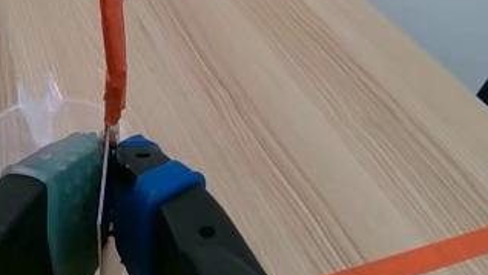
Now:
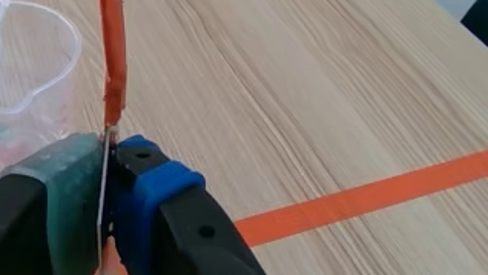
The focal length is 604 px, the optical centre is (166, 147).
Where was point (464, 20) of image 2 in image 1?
[480, 94]
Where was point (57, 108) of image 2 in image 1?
hidden
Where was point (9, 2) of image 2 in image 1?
[63, 99]
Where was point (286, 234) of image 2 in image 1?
out of view
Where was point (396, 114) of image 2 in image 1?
[417, 188]
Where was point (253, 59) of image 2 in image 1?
[282, 136]
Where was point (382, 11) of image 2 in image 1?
[402, 87]
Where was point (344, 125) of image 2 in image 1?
[367, 199]
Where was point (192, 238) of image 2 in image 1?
on the gripper
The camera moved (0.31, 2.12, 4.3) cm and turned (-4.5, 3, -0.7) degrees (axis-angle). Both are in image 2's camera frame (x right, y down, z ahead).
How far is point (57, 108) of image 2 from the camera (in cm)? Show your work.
Match in image 1: hidden, so can't triangulate
Depth by eye ≈ 33.3 cm
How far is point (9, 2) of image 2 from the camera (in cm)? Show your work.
Match in image 1: (63, 99)
Lens distortion: small
With the camera's turn undone = (63, 99) rotated by (4.5, -3, 0.7) degrees = (30, 49)
Disparity in y = 49 - 2 = 47 px
Pixels from centre = 49 - 147 = -98 px
Depth = (focal length · move down - pixels from centre · move ahead) / disparity = (604 · 2.12 - (-98) · 4.3) / 47 = (1280.48 - (-421.4)) / 47 = 1701.88 / 47 = 36.2 cm
